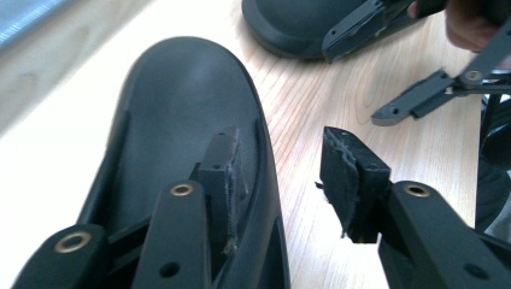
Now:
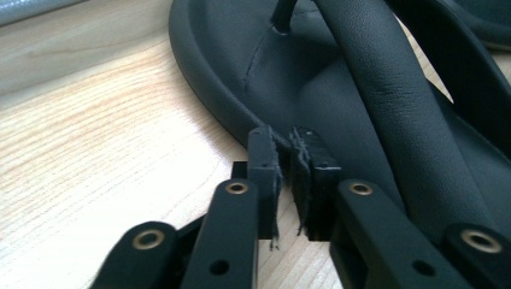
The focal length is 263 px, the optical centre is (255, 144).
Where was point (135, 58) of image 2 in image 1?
out of view
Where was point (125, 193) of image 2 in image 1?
out of view
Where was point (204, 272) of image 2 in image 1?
on the gripper
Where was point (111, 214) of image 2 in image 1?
out of view
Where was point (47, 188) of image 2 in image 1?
out of view
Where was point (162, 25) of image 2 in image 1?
out of view
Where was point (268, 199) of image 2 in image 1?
on the gripper
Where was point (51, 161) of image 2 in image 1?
out of view
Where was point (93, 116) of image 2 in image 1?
out of view
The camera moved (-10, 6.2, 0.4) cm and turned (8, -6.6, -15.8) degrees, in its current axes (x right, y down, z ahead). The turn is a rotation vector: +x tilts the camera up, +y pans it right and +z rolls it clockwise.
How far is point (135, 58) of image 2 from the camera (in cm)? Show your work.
Same point in image 1: out of view, so can't triangulate
Estimated depth ≈ 13.5 cm
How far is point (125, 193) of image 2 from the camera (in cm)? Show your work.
Same point in image 1: out of view, so can't triangulate
Estimated depth ≈ 10.8 cm
